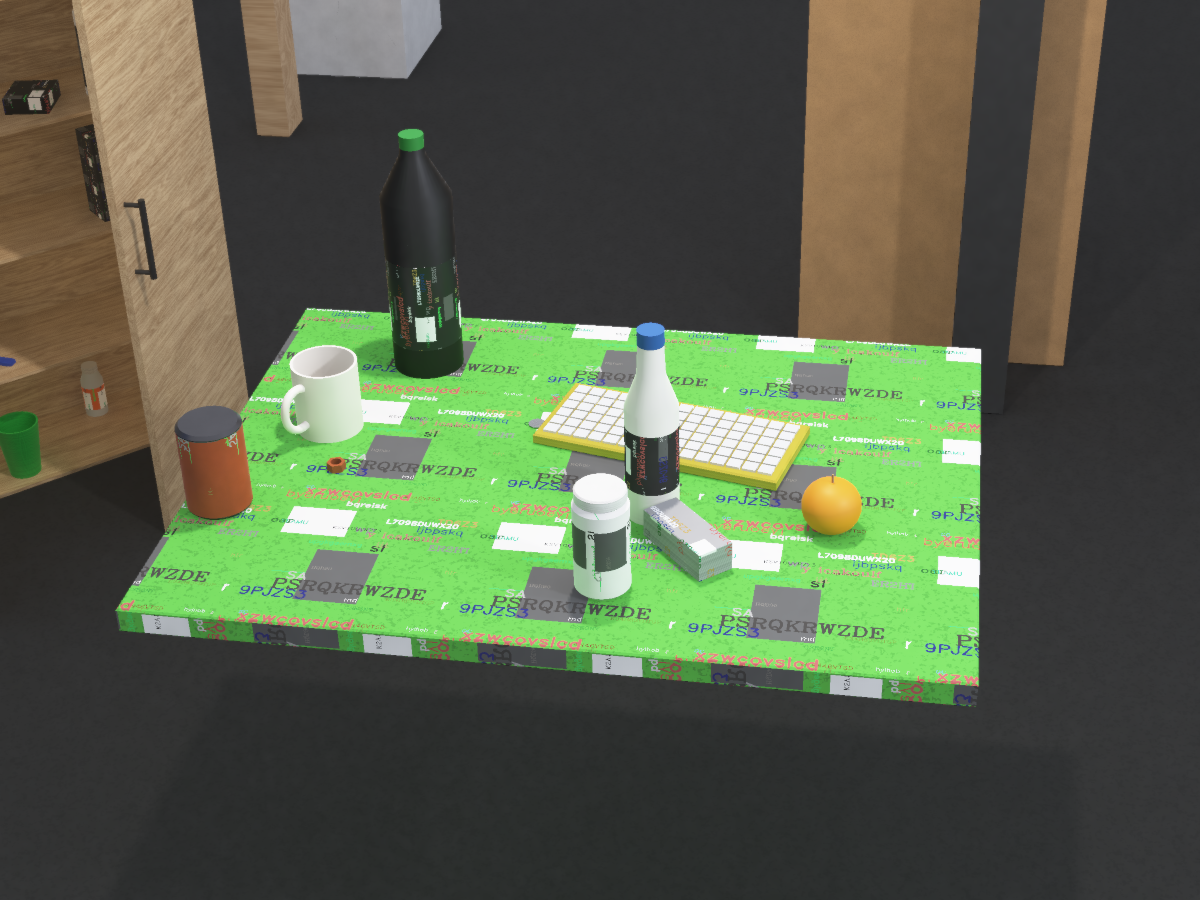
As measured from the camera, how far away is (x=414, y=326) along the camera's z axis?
2.38 meters

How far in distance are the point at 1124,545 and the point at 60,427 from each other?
6.520 feet

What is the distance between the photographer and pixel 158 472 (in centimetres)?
332.2

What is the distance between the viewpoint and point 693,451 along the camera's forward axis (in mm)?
2222

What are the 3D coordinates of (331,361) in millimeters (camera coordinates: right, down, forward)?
(-324, -107, 2317)

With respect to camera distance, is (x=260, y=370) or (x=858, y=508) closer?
(x=858, y=508)

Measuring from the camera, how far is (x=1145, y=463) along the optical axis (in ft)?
11.51

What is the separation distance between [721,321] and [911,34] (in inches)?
30.26

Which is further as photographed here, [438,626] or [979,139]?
[979,139]

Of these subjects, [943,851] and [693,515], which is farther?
[943,851]

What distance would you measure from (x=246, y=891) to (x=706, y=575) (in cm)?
97.9

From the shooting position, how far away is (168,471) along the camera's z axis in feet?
10.98

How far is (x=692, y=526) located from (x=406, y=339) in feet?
1.71

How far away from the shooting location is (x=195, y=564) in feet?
6.84

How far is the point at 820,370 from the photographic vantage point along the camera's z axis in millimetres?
2407

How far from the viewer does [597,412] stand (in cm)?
230.1

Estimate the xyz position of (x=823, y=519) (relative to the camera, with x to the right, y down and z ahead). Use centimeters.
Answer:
(24.1, 7.5, 207.0)
